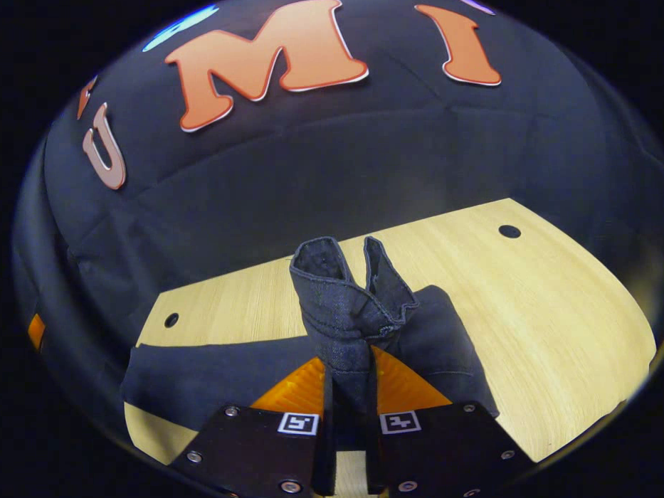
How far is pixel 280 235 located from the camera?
513mm

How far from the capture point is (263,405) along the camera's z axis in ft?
0.243

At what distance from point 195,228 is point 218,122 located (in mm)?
284

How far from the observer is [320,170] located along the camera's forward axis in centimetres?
41.7

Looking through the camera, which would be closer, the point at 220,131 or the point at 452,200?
the point at 220,131

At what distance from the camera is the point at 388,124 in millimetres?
357

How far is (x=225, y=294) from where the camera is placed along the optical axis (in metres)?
0.499

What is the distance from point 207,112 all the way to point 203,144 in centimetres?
7.7

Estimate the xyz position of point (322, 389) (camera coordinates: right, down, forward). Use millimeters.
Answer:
(-6, 76, 90)

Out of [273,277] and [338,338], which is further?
[273,277]

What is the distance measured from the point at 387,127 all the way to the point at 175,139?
42.2cm

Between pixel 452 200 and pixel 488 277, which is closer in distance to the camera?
pixel 488 277

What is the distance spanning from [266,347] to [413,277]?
279mm

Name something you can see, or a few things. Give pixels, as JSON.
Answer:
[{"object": "light wooden table", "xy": [550, 315]}]

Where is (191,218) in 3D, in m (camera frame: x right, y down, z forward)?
(-0.331, -0.085, 0.458)

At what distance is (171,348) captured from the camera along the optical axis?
0.363m

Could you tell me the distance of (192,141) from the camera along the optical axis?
0.342 m

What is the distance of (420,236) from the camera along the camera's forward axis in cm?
46.1
